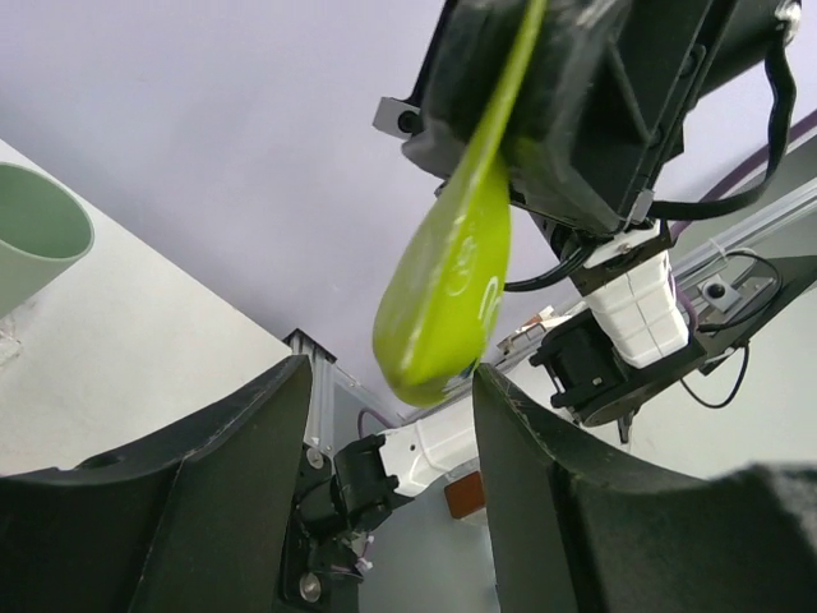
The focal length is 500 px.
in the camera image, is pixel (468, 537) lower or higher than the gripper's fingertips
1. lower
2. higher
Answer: 1
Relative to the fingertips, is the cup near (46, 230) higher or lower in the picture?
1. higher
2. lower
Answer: 1
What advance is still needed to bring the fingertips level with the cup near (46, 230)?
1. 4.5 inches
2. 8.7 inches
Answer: 2
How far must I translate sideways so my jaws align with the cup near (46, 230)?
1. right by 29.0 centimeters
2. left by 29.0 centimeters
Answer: 2
